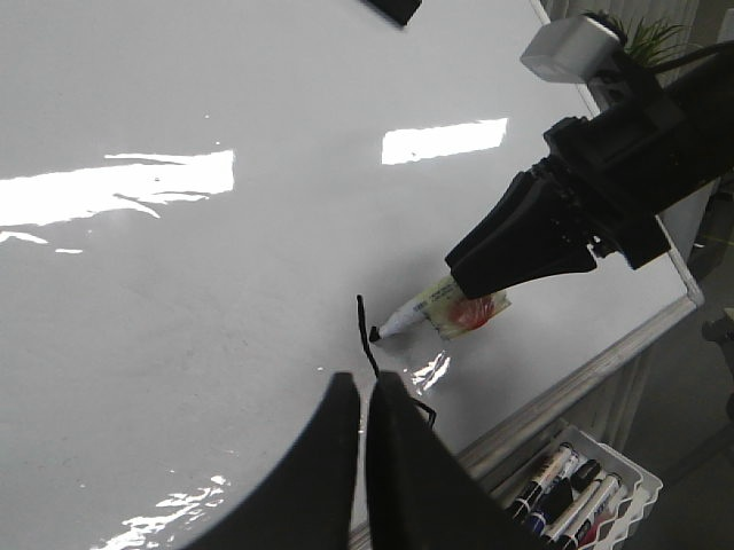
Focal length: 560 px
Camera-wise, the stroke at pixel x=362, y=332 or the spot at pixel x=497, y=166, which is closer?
the stroke at pixel x=362, y=332
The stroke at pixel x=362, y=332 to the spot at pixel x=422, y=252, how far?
around 3.3 inches
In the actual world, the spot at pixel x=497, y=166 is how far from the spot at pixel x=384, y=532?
around 17.4 inches
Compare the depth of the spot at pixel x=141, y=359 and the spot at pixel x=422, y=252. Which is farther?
the spot at pixel x=422, y=252
